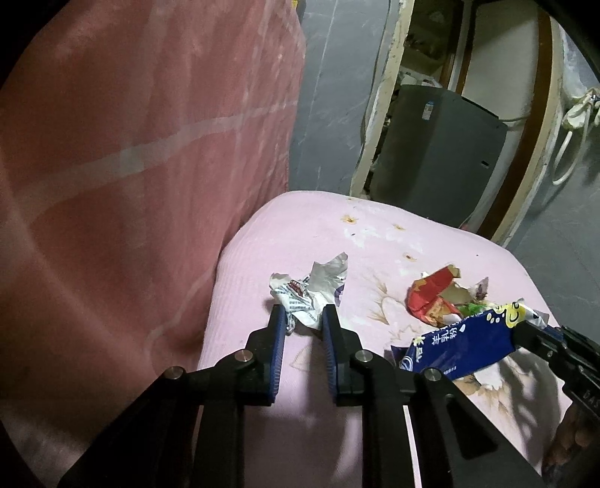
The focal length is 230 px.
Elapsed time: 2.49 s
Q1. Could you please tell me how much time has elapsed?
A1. The elapsed time is 2.49 s.

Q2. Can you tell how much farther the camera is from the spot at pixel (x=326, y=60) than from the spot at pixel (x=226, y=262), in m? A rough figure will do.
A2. Around 0.24 m

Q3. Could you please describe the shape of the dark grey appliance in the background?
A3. Boxy and rectangular

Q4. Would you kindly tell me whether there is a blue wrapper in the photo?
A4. Yes, there is a blue wrapper on the right.

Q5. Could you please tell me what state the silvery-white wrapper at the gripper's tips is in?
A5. It is crumpled.

